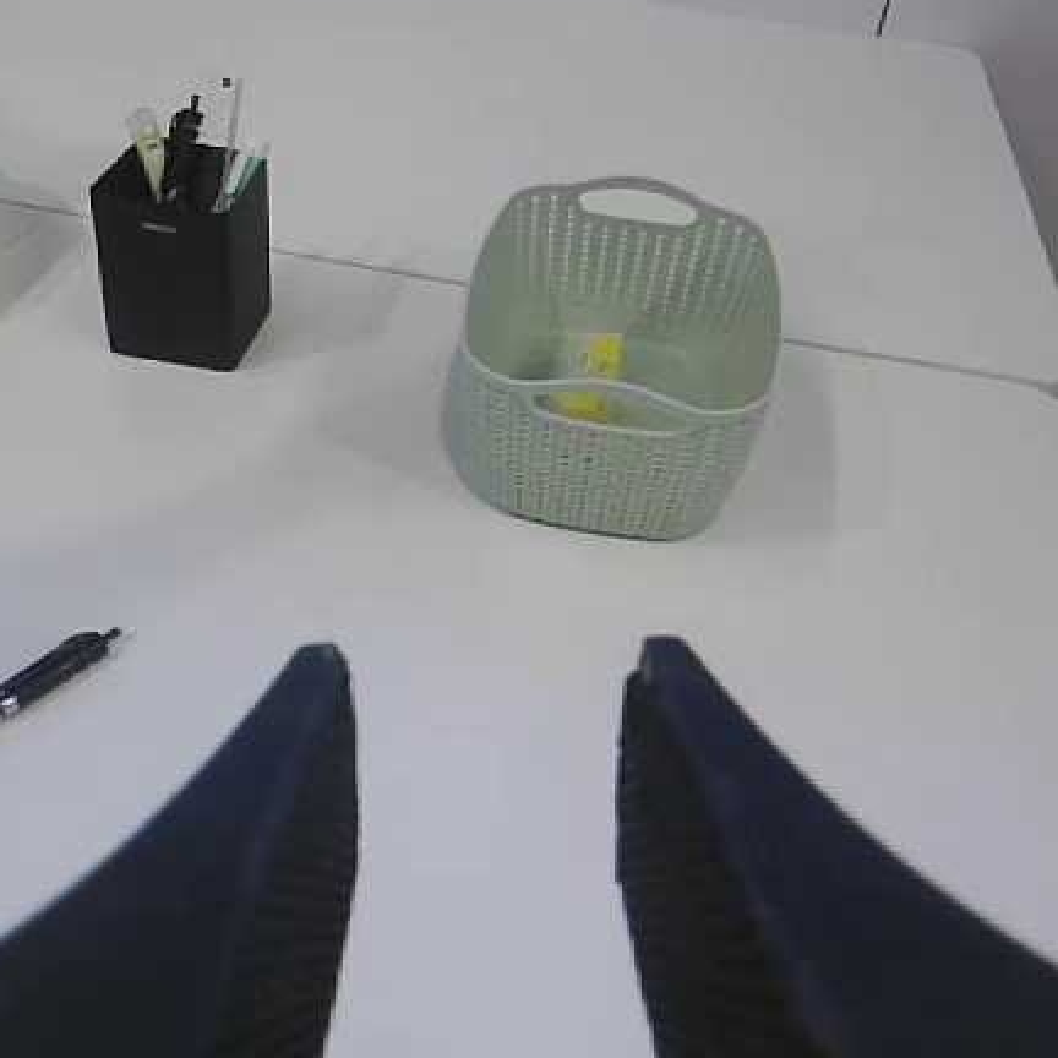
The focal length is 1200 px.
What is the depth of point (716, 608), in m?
0.566
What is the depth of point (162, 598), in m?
0.545
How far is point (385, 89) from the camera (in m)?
1.011
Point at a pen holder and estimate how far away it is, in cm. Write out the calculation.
Position in the image: (187, 285)
Edge pixels: (99, 259), (268, 259)
Span in pixels = 268 - 99 = 169 px
Actual span ≈ 9.3 cm
Depth = focal length * actual span / span in pixels = 1200 * 9.3 / 169 = 66.0 cm
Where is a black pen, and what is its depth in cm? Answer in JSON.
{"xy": [79, 652], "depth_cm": 50.5}
